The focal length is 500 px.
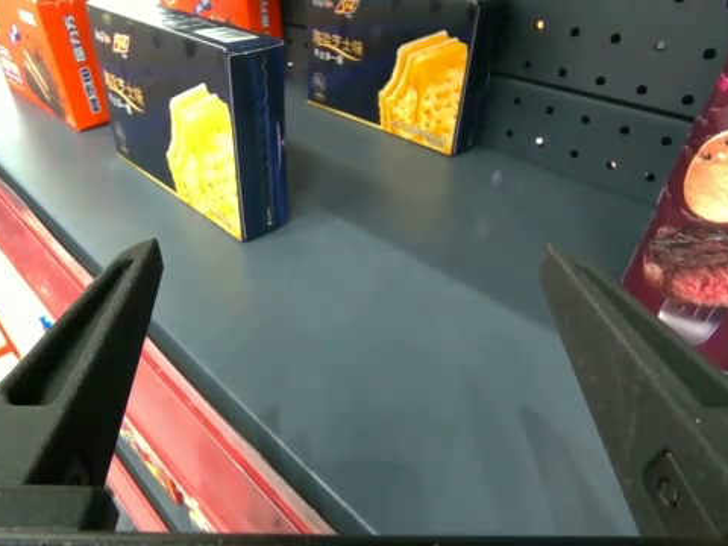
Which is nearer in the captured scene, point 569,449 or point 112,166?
point 569,449

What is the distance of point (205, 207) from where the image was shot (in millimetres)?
263

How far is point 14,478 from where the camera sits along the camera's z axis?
5.8cm

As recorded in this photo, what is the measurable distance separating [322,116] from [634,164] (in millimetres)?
208

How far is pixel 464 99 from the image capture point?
314mm

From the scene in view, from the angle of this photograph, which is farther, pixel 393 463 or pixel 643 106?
pixel 643 106

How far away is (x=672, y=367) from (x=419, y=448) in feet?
0.331

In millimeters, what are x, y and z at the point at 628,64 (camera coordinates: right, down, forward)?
(141, -112, 278)

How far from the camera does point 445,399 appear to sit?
0.622 ft

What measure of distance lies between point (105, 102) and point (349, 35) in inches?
7.38

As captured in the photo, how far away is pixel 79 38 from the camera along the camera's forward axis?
32.5 centimetres

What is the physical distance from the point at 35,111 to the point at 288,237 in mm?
269

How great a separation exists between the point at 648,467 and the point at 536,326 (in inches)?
5.41

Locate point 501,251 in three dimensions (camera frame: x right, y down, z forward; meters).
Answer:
(0.069, -0.011, 0.258)

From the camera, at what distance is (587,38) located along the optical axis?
0.284 metres

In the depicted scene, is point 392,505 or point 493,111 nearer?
point 392,505

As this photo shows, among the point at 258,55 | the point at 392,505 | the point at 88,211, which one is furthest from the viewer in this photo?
the point at 88,211

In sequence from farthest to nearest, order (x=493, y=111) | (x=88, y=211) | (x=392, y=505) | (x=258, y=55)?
(x=493, y=111)
(x=88, y=211)
(x=258, y=55)
(x=392, y=505)

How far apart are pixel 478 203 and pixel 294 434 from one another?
0.176 meters

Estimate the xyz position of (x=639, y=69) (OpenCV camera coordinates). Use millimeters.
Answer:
(146, -109, 276)

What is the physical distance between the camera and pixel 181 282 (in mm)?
229

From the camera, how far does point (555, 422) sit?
0.186 m

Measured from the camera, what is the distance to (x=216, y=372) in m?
0.193
